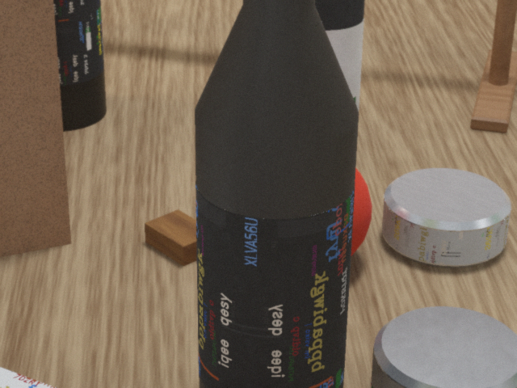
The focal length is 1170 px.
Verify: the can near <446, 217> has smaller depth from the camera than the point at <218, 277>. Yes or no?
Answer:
no
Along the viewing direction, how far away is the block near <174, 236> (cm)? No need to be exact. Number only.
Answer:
78
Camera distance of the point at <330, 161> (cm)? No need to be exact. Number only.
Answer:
52
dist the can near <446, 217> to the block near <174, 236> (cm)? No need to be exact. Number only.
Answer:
18
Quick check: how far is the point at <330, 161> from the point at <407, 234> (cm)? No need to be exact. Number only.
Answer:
26
